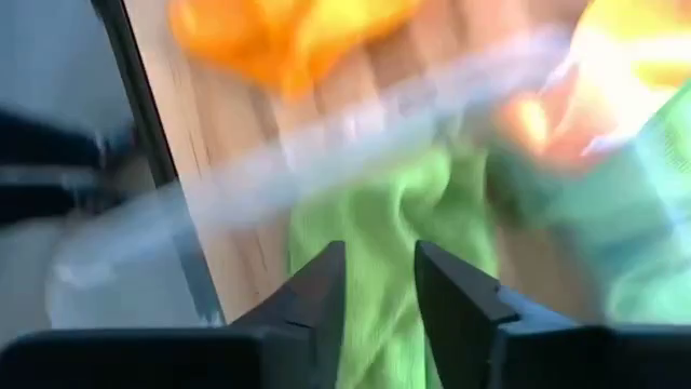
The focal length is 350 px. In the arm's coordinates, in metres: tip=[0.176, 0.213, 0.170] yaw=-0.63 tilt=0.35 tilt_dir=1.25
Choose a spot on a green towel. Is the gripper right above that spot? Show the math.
Green towel: at (418, 203)
Spot straight below the gripper: (389, 216)
Offset right in the image: about 0.022 m
Offset up in the image: about 0.010 m
Image right, in the arm's axes = (cos(yaw), sin(yaw)) = (cos(-0.63), sin(-0.63)) = (0.808, -0.589)
Image up, in the arm's axes = (-sin(yaw), cos(yaw)) = (0.589, 0.808)
Move = offset right * image right + offset up * image up = 0.022 * (0.808, -0.589) + 0.010 * (0.589, 0.808) = (0.024, -0.005) m
New position = tip + move = (0.176, 0.213) + (0.024, -0.005) = (0.200, 0.208) m
Distance to move = sqrt(0.024^2 + (-0.005)^2) = 0.025 m
Lined up (within 0.02 m)? 0.025 >= 0.02, so no
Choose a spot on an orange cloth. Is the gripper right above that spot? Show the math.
Orange cloth: at (276, 39)
Spot straight below the gripper: (389, 216)
Offset right in the image: about -0.081 m
Offset up in the image: about 0.127 m
Image right, in the arm's axes = (cos(yaw), sin(yaw)) = (cos(-0.63), sin(-0.63)) = (0.808, -0.589)
Image up, in the arm's axes = (-sin(yaw), cos(yaw)) = (0.589, 0.808)
Move = offset right * image right + offset up * image up = -0.081 * (0.808, -0.589) + 0.127 * (0.589, 0.808) = (0.009, 0.150) m
New position = tip + move = (0.176, 0.213) + (0.009, 0.150) = (0.185, 0.363) m
Distance to move = sqrt(0.009^2 + 0.150^2) = 0.150 m
Lined up (within 0.02 m)? 0.150 >= 0.02, so no
